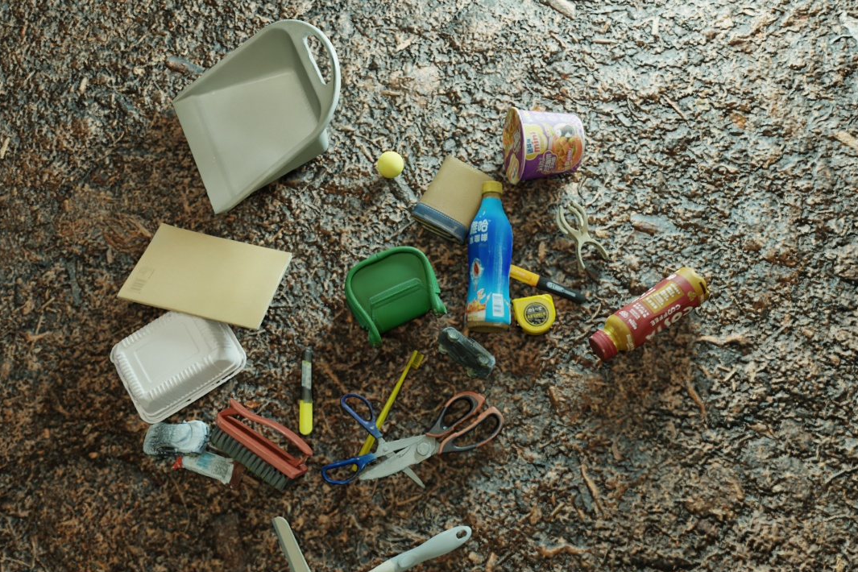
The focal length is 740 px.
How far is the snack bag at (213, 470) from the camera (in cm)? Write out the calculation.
Edges: (177, 457), (241, 478)
Real size parallel to the image plane ≈ 9.5 cm
Size in the image = √((241 − 177)² + (478 − 457)²) = 67 px
Depth = focal length × real size ÷ size in the image = 740 × 9.5 ÷ 67 = 104.9 cm
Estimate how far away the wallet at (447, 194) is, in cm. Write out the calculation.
Edges: (469, 165), (434, 233)
Real size parallel to the image plane ≈ 11.5 cm
Size in the image = √((469 − 434)² + (233 − 165)²) = 76 px
Depth = focal length × real size ÷ size in the image = 740 × 11.5 ÷ 76 = 112.0 cm
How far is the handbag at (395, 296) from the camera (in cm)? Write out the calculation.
Edges: (352, 312), (434, 271)
Real size parallel to the image plane ≈ 13.2 cm
Size in the image = √((434 − 352)² + (312 − 271)²) = 92 px
Depth = focal length × real size ÷ size in the image = 740 × 13.2 ÷ 92 = 106.2 cm
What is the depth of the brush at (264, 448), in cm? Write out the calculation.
Edges: (217, 414), (304, 473)
Real size parallel to the image plane ≈ 14.5 cm
Size in the image = √((304 − 217)² + (473 − 414)²) = 105 px
Depth = focal length × real size ÷ size in the image = 740 × 14.5 ÷ 105 = 102.2 cm
